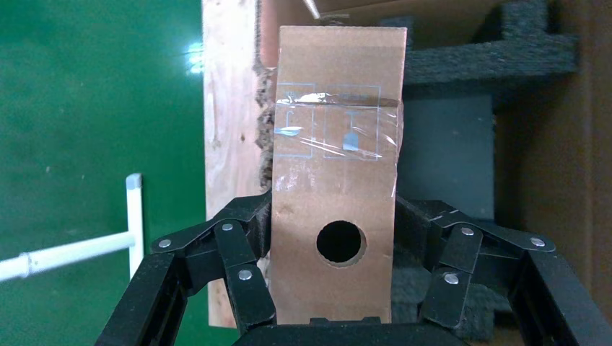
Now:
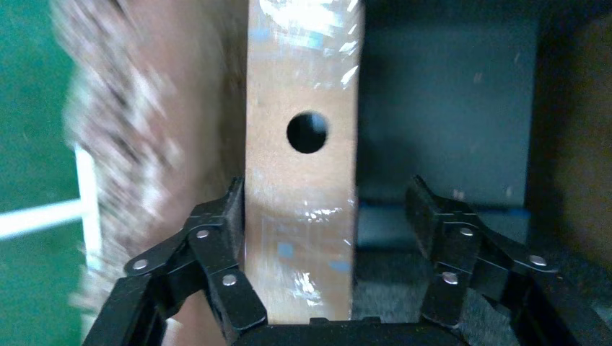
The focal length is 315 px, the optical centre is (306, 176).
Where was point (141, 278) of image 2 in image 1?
on the gripper
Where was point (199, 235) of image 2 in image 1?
on the gripper
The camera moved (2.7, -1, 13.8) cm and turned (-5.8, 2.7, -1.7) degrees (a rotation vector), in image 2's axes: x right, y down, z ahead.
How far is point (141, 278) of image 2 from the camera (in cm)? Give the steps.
Match in image 1: it moves with the camera, so can't triangulate
Estimated depth ≈ 9.3 cm
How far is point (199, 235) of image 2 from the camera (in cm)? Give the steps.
Match in image 1: it moves with the camera, so can't triangulate
Estimated depth ≈ 11.3 cm
